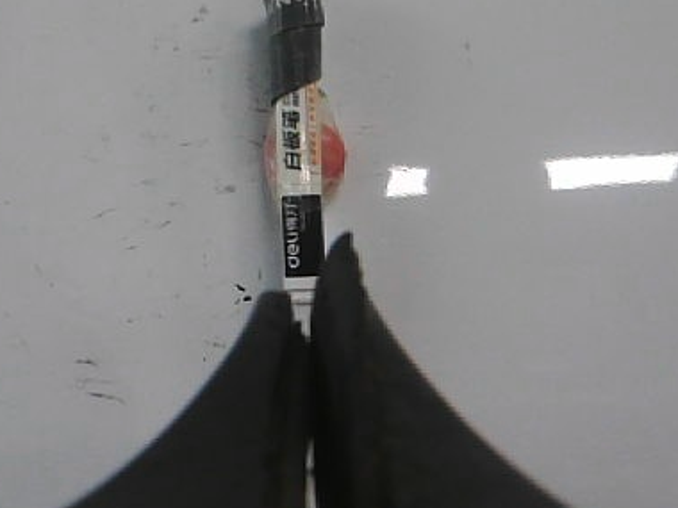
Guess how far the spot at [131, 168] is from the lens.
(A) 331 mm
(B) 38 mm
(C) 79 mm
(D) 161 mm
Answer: (A) 331 mm
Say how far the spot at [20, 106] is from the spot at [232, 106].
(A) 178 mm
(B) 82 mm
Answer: (B) 82 mm
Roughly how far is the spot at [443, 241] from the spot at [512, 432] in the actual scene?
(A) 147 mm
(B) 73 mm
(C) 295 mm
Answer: (B) 73 mm
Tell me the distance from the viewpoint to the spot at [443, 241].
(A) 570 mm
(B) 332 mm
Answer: (B) 332 mm
